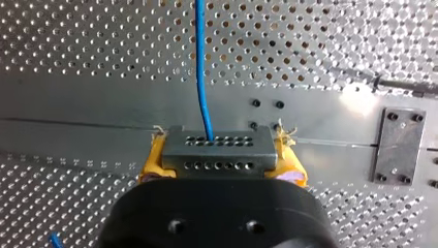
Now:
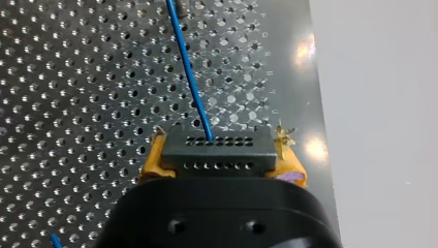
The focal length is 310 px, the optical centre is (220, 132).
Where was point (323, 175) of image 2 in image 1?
out of view
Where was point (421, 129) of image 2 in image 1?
out of view
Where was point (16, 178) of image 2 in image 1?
out of view
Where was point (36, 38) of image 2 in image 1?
out of view
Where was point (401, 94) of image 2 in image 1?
out of view
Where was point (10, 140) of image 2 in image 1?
out of view
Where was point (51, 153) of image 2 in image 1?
out of view
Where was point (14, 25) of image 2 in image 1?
out of view
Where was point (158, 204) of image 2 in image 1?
on the gripper
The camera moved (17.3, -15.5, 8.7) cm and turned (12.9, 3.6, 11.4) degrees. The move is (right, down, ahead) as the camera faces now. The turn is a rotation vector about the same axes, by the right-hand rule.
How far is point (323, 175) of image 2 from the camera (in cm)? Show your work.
Same point in image 1: out of view, so can't triangulate
Depth by eye ≈ 33.7 cm
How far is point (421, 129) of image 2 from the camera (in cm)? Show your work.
Same point in image 1: out of view, so can't triangulate
Depth by eye ≈ 34.7 cm
